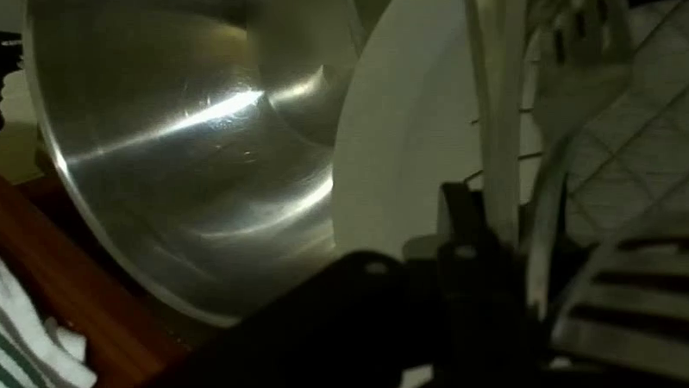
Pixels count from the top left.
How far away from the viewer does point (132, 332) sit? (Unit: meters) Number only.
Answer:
0.405
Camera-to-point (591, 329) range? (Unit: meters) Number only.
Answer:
0.098
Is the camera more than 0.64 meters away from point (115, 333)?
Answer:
No.
